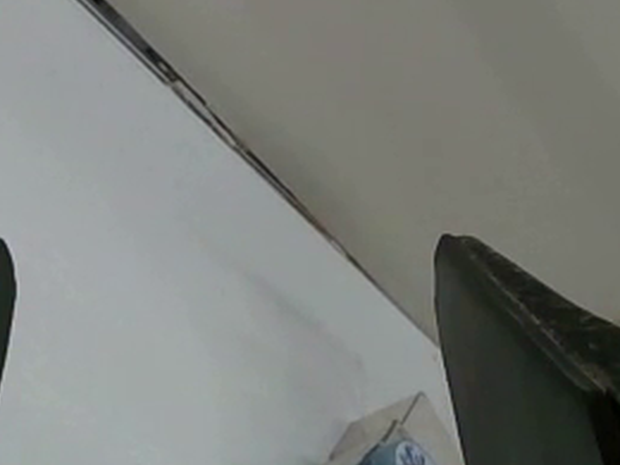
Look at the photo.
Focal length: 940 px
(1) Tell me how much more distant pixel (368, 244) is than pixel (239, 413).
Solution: 32.0 centimetres
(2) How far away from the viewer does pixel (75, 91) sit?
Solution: 60.9 centimetres
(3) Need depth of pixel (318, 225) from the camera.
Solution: 89.9 centimetres
